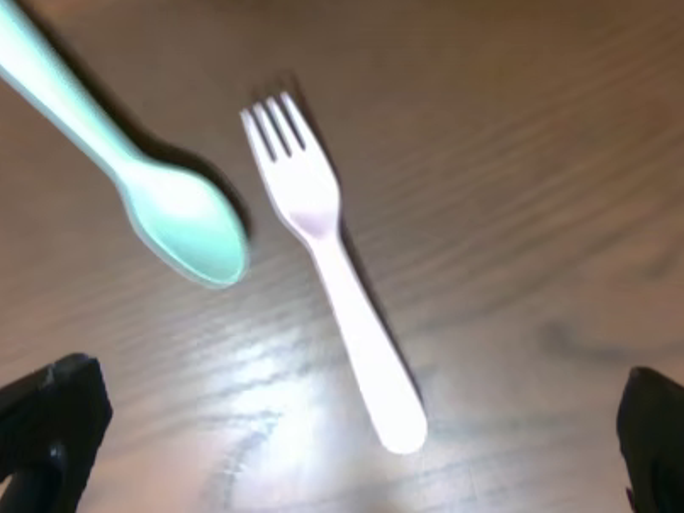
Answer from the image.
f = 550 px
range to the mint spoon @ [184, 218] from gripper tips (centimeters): 13.3
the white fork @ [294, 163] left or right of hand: left
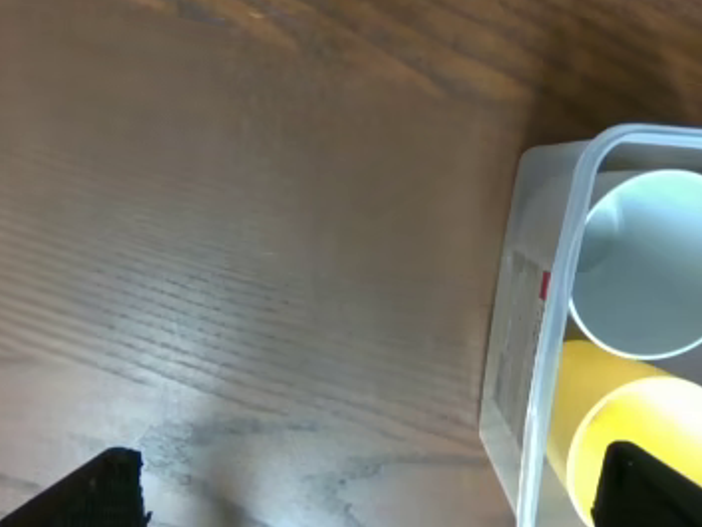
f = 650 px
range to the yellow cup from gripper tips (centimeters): 20.8
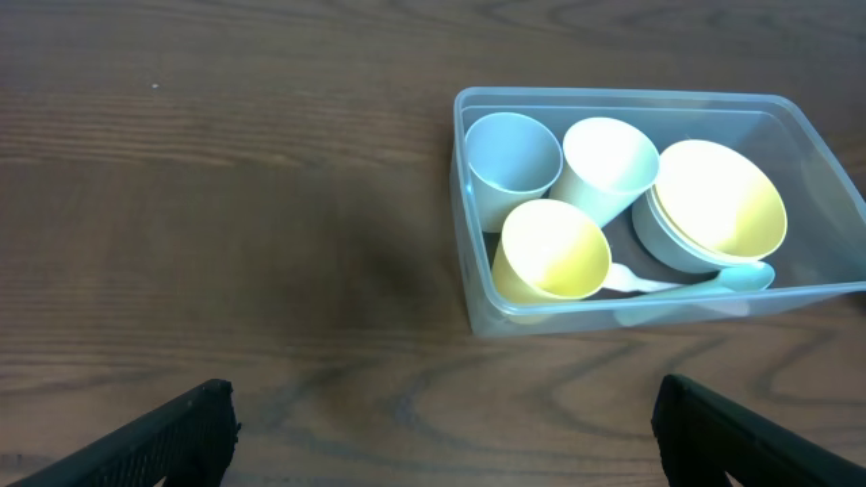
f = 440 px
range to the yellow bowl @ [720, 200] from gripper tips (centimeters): 42.0
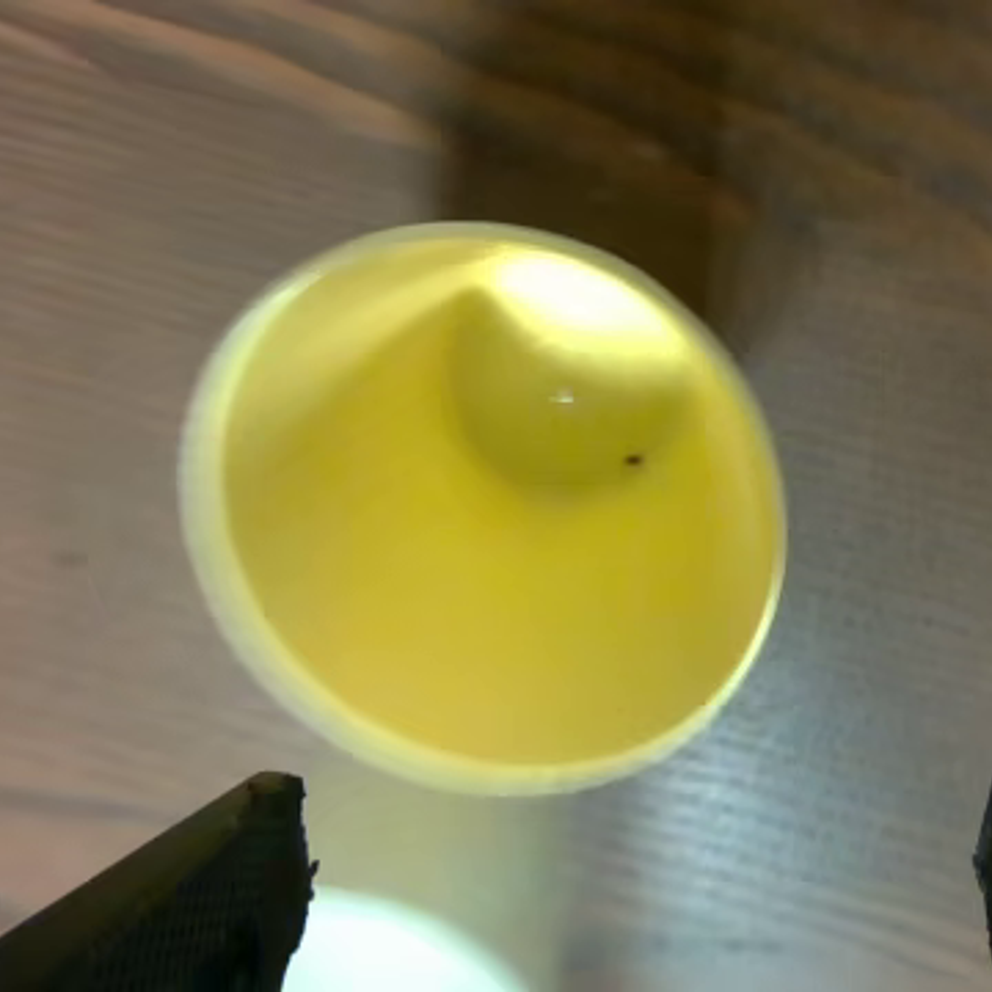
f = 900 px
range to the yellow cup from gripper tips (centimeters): 11.0
